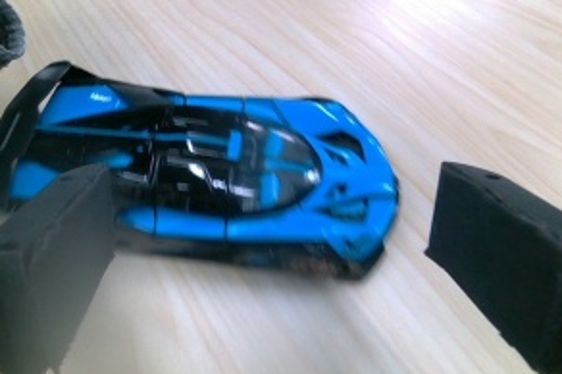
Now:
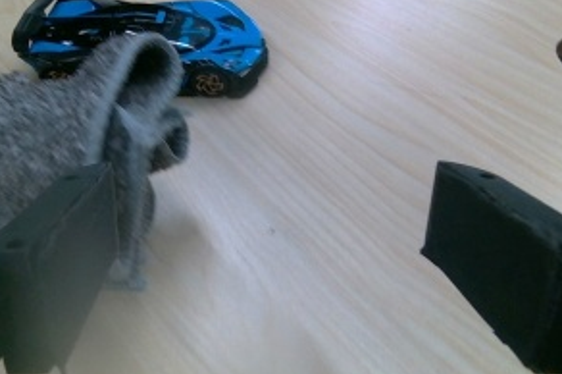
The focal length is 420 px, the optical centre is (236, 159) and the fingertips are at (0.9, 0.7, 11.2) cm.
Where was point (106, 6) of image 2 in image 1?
[141, 106]
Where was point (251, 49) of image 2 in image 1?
[382, 201]
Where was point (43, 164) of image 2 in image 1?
out of view
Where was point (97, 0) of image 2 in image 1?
[126, 89]
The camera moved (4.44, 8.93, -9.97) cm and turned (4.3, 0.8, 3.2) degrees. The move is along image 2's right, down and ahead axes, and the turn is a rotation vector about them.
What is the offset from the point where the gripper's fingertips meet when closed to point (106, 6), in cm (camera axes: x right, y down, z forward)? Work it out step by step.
Match in image 1: (141, 106)
Lens distortion: small
With the camera's turn undone = (141, 106) rotated by (-4.3, -0.8, -3.2) degrees = (133, 143)
Parallax in y = 143 - 6 = 137 px
Pixels from centre = 143 - 159 = -16 px
Depth = (focal length · move down - pixels from centre · move ahead) / parallax = (420 · 8.93 - (-16) · (-9.97)) / 137 = (3750.6 - 159.52) / 137 = 3591.08 / 137 = 26.2 cm
Right of the camera = (x - centre x) · depth / focal length = (106 - 236) · 26.2 / 420 = -8.1 cm
Down from the camera = (y - centre y) · depth / focal length = (6 - 159) · 26.2 / 420 = -9.5 cm
Offset = (right, down, depth) - fingertips = (-8.1, -9.5, 26.2) - (0.9, 0.7, 11.2) = (-9.0, -10.2, 15.0) cm
Between the fingers? no
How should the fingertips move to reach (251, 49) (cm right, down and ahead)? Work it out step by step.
Match in image 1: (382, 201)
Lens distortion: small
With the camera's turn undone = (382, 201) rotated by (-4.3, -0.8, -3.2) degrees = (380, 225)
Parallax in y = 225 - 49 = 176 px
Pixels from centre = 225 - 159 = 66 px
Depth = (focal length · move down - pixels from centre · move ahead) / parallax = (420 · 8.93 - 66 · (-9.97)) / 176 = (3750.6 - (-658.02)) / 176 = 4408.62 / 176 = 25.0 cm
Right of the camera = (x - centre x) · depth / focal length = (251 - 236) · 25.0 / 420 = 0.9 cm
Down from the camera = (y - centre y) · depth / focal length = (49 - 159) · 25.0 / 420 = -6.5 cm
Offset = (right, down, depth) - fingertips = (0.9, -6.5, 25.0) - (0.9, 0.7, 11.2) = (0.0, -7.2, 13.8) cm
Between the fingers? no
